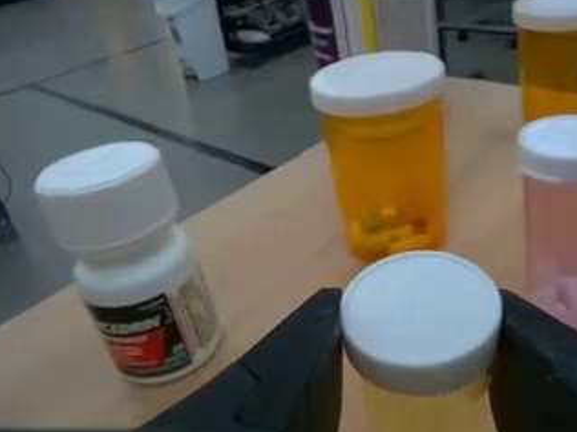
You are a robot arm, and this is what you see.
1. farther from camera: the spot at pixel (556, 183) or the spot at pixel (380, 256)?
The spot at pixel (380, 256).
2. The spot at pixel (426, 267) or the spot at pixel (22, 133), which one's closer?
The spot at pixel (426, 267).
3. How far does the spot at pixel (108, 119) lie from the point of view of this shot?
3538 millimeters.
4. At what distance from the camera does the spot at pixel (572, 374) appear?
69 millimeters.
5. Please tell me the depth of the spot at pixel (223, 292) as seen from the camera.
221 millimeters.
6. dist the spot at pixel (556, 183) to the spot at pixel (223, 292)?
127 millimeters.
